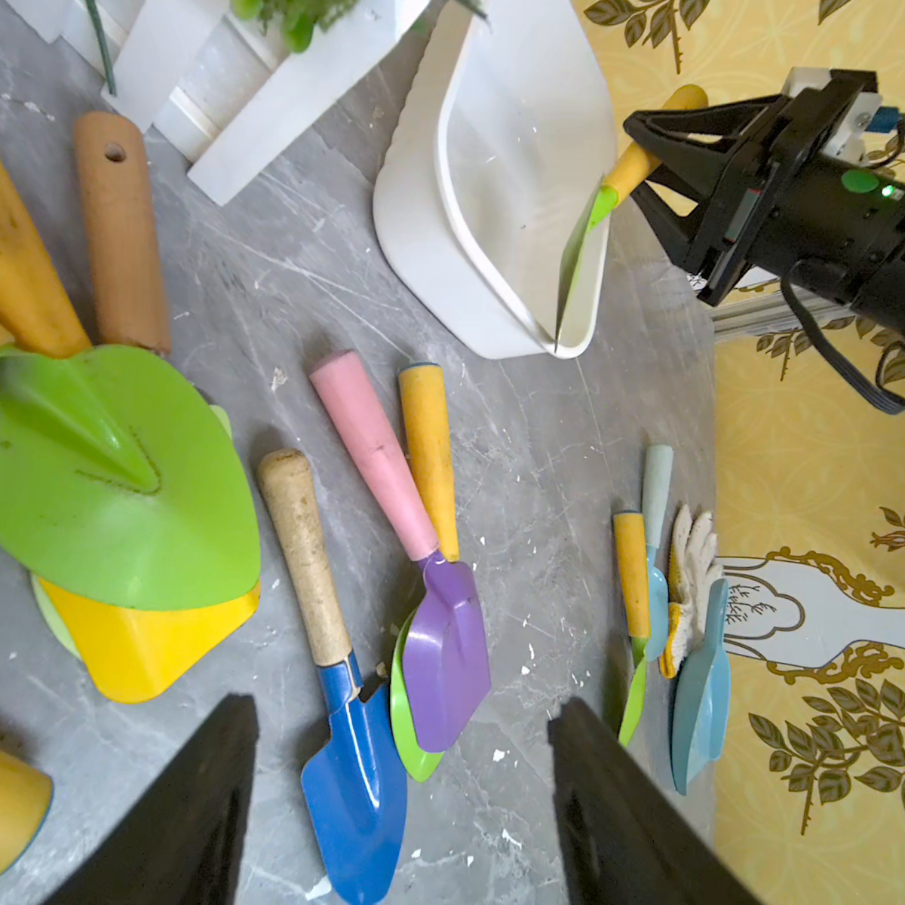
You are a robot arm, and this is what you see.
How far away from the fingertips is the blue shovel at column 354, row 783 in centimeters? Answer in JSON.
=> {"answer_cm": 17.0}
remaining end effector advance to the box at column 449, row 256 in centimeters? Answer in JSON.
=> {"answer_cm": 21.0}
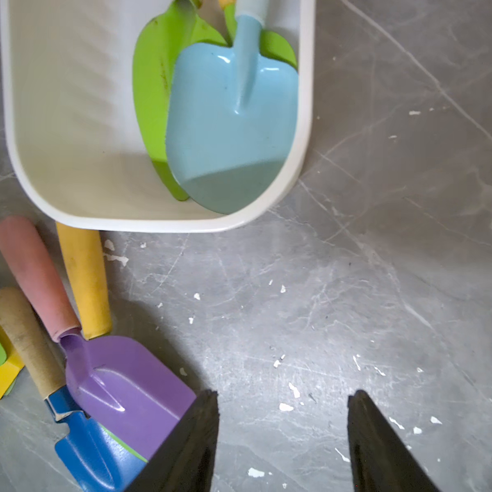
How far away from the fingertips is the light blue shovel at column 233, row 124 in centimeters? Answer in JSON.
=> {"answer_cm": 14.5}
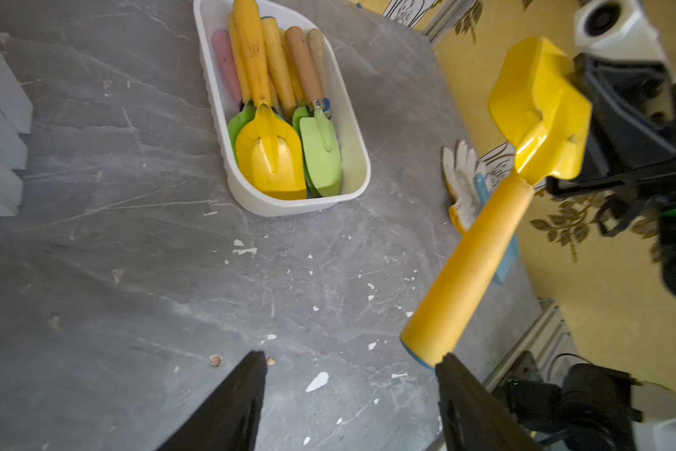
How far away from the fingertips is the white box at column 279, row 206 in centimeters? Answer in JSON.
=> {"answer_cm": 16.5}
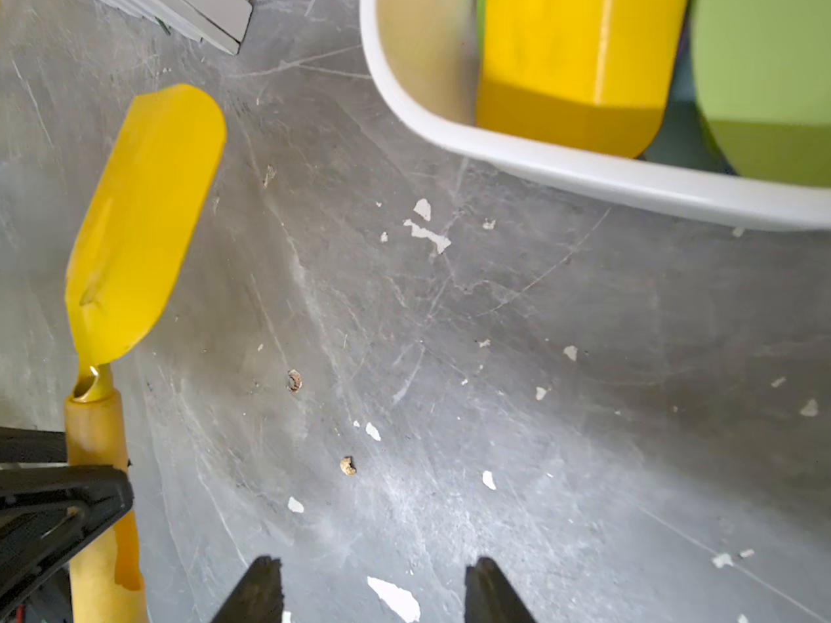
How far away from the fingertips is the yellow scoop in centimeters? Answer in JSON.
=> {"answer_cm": 11.9}
